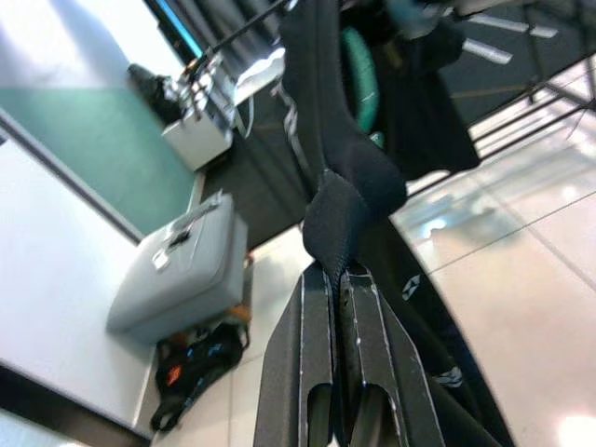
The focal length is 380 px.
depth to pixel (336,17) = 16 cm
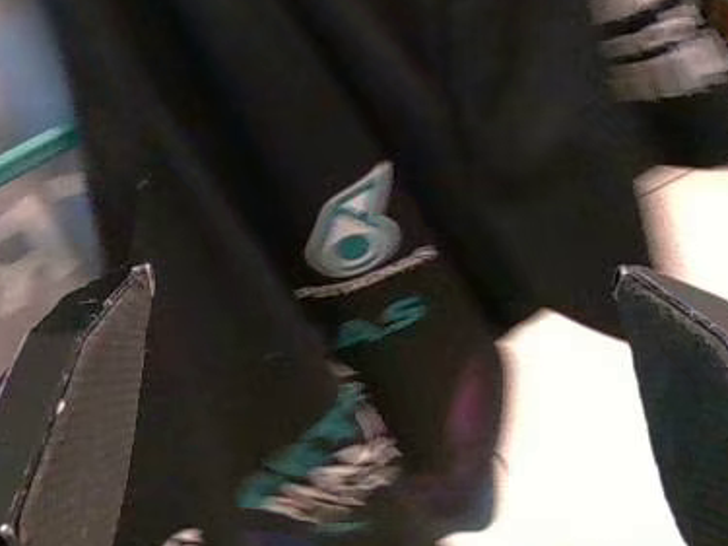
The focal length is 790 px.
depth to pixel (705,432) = 9 cm
